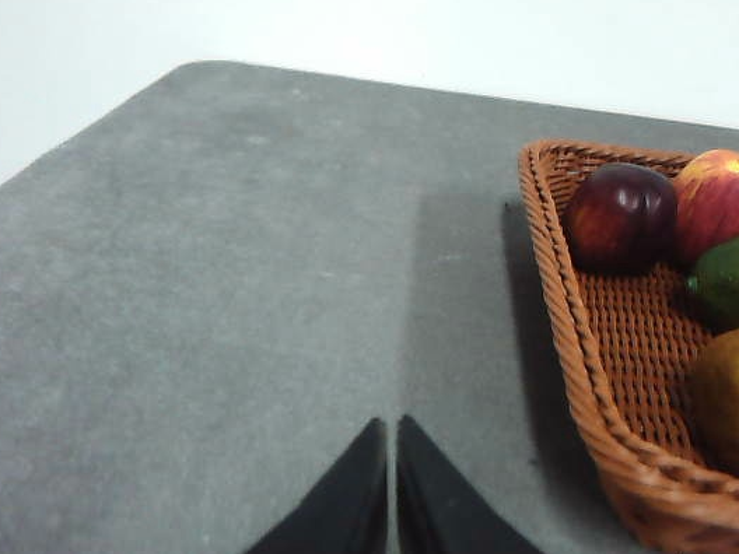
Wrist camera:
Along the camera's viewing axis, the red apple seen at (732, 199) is 34.7 cm out.
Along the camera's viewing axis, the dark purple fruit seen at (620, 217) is 35.1 cm out.
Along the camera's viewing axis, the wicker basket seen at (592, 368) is 22.3 cm out.
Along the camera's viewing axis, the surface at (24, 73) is 72.6 cm out.
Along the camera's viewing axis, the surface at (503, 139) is 59.3 cm out.
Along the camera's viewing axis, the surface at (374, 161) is 52.0 cm out.
